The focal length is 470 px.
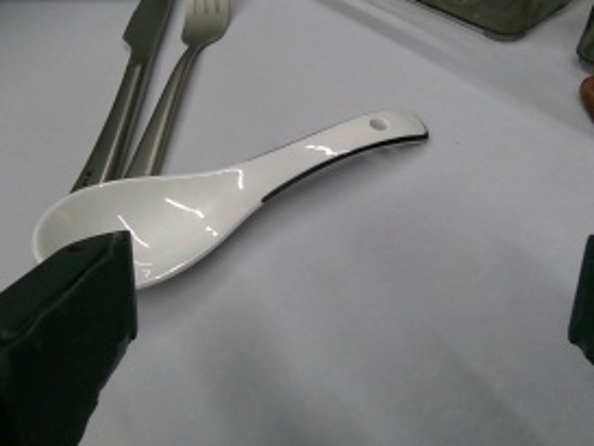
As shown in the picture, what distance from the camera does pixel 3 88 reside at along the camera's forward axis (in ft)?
0.77

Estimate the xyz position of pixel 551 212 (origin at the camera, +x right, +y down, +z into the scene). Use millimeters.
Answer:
(80, -3, 146)

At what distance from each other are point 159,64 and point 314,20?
0.258 ft

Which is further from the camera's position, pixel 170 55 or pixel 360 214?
pixel 170 55

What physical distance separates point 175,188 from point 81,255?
7.9 centimetres

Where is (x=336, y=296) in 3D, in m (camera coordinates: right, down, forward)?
(0.012, 0.022, 0.139)

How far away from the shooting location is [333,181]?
0.544ft

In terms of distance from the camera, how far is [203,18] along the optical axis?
241 millimetres

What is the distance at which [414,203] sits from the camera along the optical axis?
155 millimetres

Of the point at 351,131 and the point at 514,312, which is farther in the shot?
the point at 351,131

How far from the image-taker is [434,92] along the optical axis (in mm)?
188

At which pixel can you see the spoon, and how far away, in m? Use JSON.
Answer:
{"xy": [203, 196], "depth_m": 0.153}

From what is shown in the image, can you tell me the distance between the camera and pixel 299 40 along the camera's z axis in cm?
22.4

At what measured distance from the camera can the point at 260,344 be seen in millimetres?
133

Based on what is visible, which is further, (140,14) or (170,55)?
(140,14)

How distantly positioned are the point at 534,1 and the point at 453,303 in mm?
139

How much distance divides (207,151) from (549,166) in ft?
0.40

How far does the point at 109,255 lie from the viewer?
0.08m
